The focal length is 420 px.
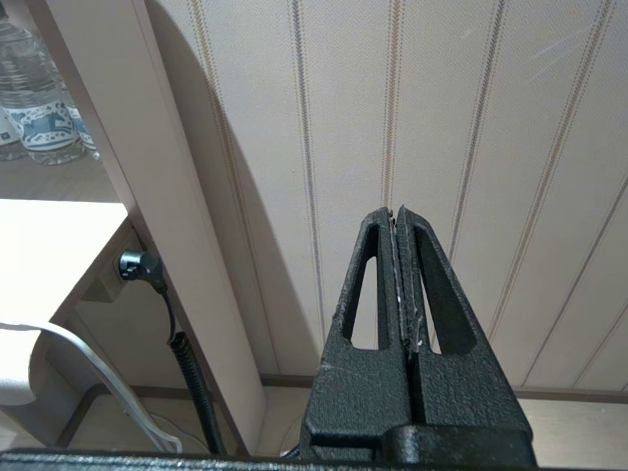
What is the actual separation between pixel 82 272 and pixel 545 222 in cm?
60.8

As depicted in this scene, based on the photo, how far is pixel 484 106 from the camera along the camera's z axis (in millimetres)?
519

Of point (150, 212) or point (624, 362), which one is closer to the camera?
point (150, 212)

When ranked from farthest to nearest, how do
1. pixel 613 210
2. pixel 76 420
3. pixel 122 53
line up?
pixel 76 420 → pixel 613 210 → pixel 122 53

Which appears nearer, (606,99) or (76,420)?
(606,99)

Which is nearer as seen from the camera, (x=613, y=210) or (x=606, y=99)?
(x=606, y=99)

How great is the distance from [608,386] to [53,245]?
40.80 inches

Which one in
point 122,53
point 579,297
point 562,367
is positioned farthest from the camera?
point 562,367

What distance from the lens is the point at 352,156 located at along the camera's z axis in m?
0.608

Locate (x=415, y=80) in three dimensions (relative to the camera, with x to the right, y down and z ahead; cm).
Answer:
(12.8, -19.6, 51.8)

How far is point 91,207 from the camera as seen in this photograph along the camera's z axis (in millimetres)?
522

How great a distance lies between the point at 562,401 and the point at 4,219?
112.3cm

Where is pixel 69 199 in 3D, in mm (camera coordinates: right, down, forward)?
(-300, -44, 545)

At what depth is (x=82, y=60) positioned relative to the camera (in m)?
0.389

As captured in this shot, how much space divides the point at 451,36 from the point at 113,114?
378 millimetres

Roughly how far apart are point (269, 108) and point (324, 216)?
0.641 feet

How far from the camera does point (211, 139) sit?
63.6 cm

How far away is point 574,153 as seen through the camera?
529mm

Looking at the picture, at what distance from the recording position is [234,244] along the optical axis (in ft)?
2.541

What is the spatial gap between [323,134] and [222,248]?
1.024 feet

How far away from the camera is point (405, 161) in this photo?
595 mm

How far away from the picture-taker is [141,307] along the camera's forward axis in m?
0.893

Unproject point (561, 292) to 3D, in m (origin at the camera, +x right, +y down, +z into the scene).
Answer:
(0.433, 0.099, 0.690)
